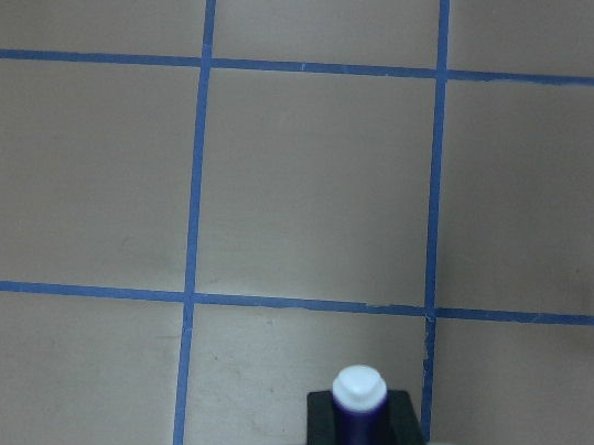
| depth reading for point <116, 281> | 52.0 cm |
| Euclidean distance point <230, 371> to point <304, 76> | 30.7 cm |
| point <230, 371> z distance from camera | 50.5 cm |
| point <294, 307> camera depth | 50.7 cm |
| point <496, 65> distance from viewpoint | 51.7 cm |
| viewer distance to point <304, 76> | 52.7 cm |
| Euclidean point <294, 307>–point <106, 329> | 19.0 cm |
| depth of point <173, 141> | 52.9 cm |
